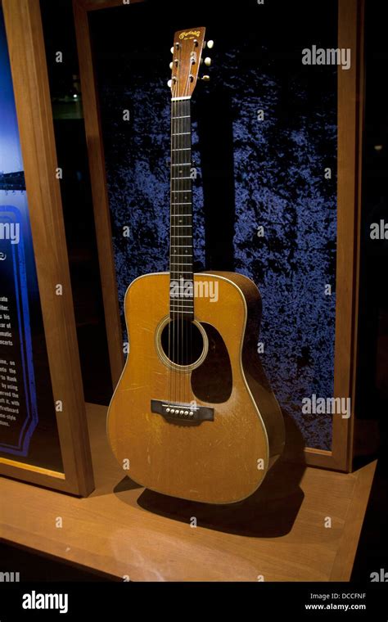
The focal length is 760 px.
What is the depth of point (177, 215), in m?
1.65
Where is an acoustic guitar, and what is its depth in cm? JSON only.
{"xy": [192, 352], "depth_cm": 169.0}
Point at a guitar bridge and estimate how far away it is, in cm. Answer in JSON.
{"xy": [182, 412], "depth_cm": 163.5}
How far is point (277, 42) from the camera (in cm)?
168.8
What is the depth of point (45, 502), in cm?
179.1
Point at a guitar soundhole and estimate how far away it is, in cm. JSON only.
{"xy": [182, 342], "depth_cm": 165.8}
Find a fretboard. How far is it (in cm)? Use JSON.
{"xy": [181, 212], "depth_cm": 164.1}
